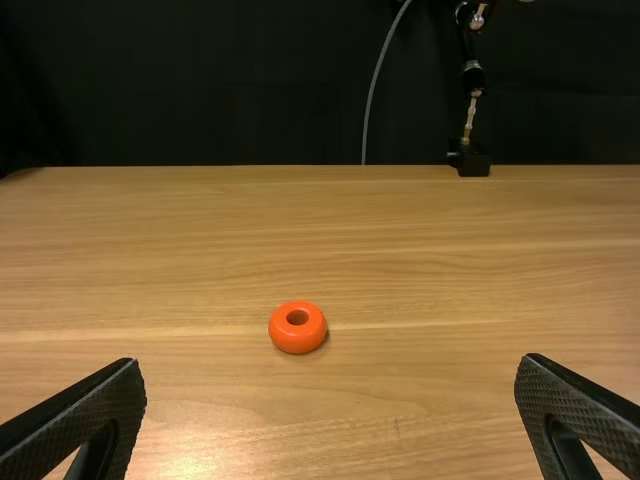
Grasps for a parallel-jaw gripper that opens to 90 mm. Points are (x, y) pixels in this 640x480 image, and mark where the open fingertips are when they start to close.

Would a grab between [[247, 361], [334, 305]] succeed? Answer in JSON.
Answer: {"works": true}

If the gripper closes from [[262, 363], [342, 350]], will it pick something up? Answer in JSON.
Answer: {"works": false, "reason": "slips"}

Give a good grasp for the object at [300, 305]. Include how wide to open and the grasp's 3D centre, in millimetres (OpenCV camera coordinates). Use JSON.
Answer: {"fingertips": [[255, 335], [338, 332]], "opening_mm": 63, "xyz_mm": [-20, 74, 299]}

